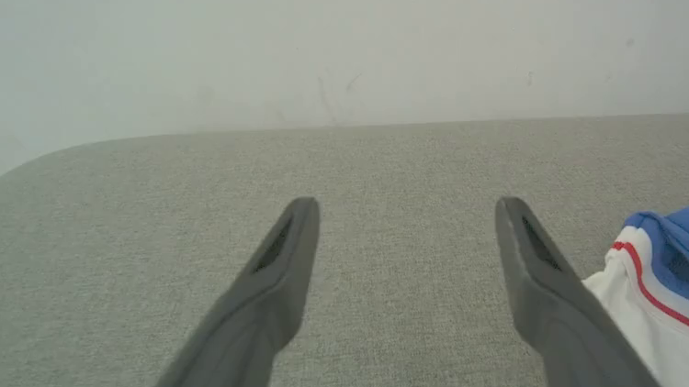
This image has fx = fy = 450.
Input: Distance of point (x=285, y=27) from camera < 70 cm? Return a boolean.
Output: True
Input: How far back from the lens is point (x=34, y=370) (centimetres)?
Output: I'd estimate 25.0 cm.
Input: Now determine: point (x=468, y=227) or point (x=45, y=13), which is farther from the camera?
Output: It would be point (x=45, y=13).
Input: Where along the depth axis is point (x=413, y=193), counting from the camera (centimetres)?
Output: I'd say 32.8 cm.
